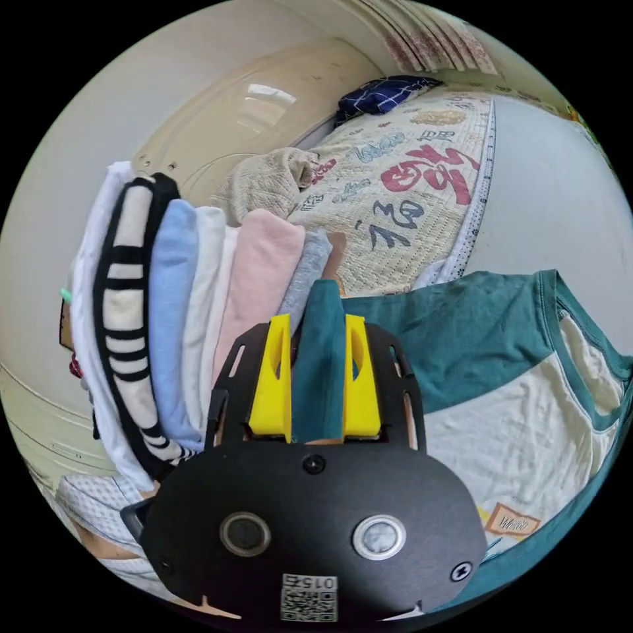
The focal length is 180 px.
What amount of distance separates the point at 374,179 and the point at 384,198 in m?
0.086

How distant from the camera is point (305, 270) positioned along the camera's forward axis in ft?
0.890

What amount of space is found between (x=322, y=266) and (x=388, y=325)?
136mm

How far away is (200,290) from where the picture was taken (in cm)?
19.1

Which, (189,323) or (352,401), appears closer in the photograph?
(352,401)

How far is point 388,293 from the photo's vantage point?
25.1 centimetres

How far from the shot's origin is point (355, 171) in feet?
1.263

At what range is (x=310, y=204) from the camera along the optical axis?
445 millimetres

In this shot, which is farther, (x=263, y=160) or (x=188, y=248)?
(x=263, y=160)

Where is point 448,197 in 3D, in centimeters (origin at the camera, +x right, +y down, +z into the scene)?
(22.3, -20.6, 22.2)

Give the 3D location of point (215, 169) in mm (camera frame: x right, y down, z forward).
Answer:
(-475, -713, 629)

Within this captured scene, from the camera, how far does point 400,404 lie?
0.065m

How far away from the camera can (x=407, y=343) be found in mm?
200

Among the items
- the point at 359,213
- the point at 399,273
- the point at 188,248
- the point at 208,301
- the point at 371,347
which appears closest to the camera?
the point at 371,347

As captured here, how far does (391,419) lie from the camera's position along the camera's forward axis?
60 mm

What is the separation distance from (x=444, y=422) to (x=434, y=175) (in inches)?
16.03

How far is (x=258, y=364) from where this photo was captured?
0.082 metres

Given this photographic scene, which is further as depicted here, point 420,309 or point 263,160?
point 263,160

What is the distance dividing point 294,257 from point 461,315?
22.5 cm

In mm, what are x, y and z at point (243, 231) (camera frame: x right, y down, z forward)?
(-99, -122, 227)

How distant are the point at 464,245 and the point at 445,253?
31mm

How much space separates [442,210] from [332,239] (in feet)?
0.645

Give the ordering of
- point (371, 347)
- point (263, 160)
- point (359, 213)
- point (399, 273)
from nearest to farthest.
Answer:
point (371, 347)
point (399, 273)
point (359, 213)
point (263, 160)
